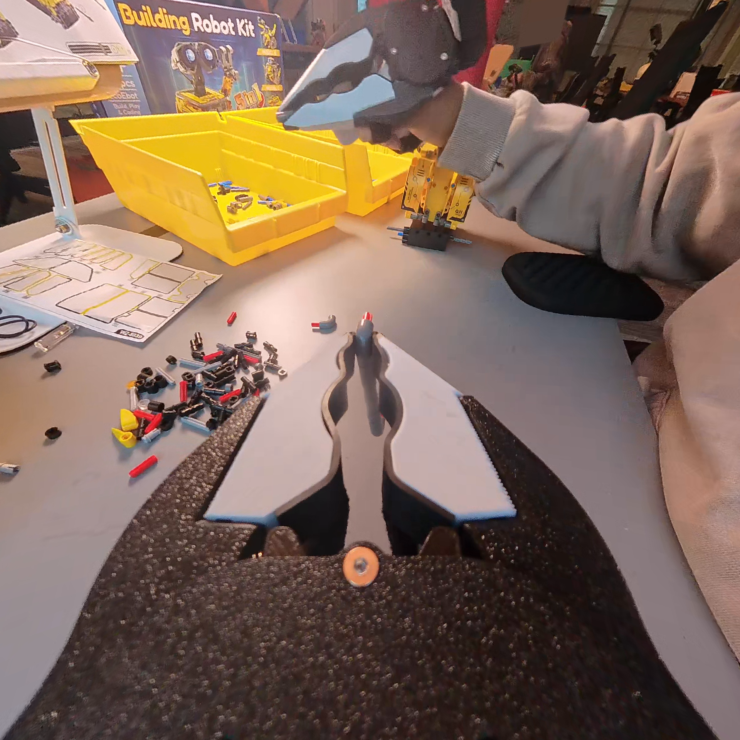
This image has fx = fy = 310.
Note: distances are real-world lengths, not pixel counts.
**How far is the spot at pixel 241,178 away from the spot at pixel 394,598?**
about 666 mm

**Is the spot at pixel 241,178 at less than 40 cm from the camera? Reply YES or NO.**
NO

